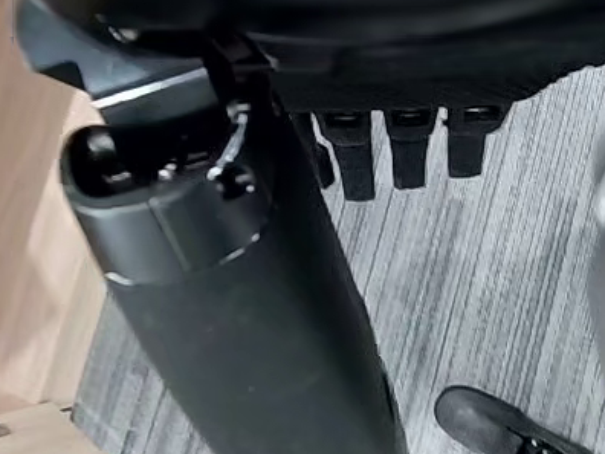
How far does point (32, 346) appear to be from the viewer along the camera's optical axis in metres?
0.513

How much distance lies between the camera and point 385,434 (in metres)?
0.087

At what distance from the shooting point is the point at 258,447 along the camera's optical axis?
0.077 metres

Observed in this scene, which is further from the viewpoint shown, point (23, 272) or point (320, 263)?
point (23, 272)

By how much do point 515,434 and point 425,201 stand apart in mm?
295

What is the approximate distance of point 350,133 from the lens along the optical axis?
11.9cm

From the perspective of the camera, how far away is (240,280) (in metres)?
0.063

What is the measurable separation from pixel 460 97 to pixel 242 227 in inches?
1.78

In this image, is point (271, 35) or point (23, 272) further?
point (23, 272)

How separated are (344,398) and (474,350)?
1.750ft

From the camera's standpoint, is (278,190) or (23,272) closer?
(278,190)

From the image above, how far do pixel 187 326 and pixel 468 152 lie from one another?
0.107 m

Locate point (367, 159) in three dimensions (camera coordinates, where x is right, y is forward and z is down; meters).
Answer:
(0.021, 0.148, -0.022)

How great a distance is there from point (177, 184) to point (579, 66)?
0.063m

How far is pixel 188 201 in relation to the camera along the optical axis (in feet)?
0.188

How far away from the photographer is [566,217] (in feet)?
1.712

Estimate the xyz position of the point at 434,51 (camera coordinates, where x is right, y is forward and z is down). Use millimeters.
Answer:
(18, 61, -24)

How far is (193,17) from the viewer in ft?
0.183

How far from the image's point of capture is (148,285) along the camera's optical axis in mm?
63

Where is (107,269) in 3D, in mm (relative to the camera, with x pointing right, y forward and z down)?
(-26, 66, 6)

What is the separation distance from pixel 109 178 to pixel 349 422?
55 millimetres
